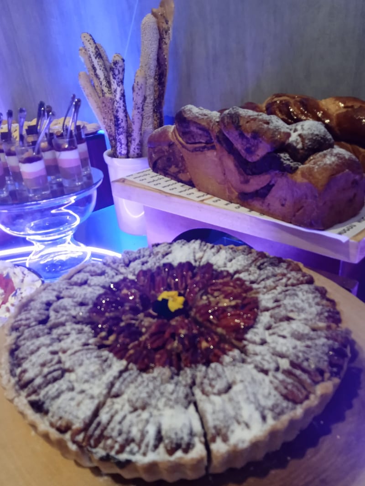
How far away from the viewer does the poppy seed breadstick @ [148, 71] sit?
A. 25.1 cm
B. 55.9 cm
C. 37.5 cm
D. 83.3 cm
D. 83.3 cm
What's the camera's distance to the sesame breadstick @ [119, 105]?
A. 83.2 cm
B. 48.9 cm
A. 83.2 cm
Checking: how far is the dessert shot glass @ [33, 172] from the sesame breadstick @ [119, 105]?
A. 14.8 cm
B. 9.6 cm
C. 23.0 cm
A. 14.8 cm
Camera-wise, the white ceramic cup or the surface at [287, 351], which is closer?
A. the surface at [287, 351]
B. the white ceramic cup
A. the surface at [287, 351]
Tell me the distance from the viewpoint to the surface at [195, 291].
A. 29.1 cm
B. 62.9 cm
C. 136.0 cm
B. 62.9 cm
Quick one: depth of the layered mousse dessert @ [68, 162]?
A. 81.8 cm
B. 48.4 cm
A. 81.8 cm
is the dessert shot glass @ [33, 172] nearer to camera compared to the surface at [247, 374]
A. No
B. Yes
A. No
